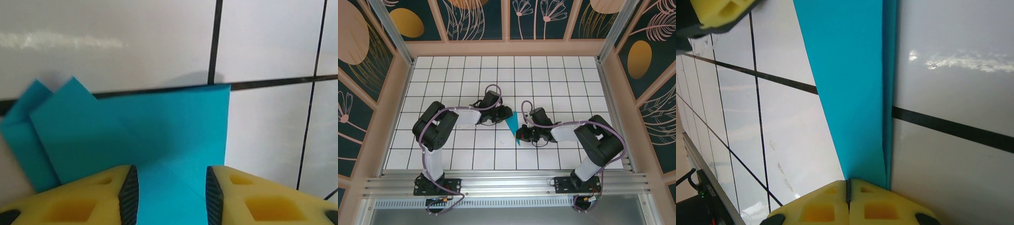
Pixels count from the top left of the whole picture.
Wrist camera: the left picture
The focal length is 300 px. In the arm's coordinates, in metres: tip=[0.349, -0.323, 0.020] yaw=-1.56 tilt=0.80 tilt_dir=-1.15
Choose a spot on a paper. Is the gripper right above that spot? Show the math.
Paper: pixel (154, 129)
Going straight down, the gripper lands at: (152, 167)
Error right in the picture ≈ 0.001 m
Error up in the picture ≈ 0.014 m
Picture right, in the arm's axes = (cos(yaw), sin(yaw)) = (cos(-1.56), sin(-1.56)) = (0.011, -1.000)
Picture up, in the arm's axes = (-sin(yaw), cos(yaw)) = (1.000, 0.011)
Move = error right × picture right + error up × picture up = 0.001 × (0.011, -1.000) + 0.014 × (1.000, 0.011) = (0.014, -0.001) m
New position = tip + move = (0.349, -0.323) + (0.014, -0.001) = (0.363, -0.324) m
Length of the move = √(0.014² + (-0.001)²) = 0.014 m
Lined up (within 0.02 m)? 0.014 < 0.02, so yes
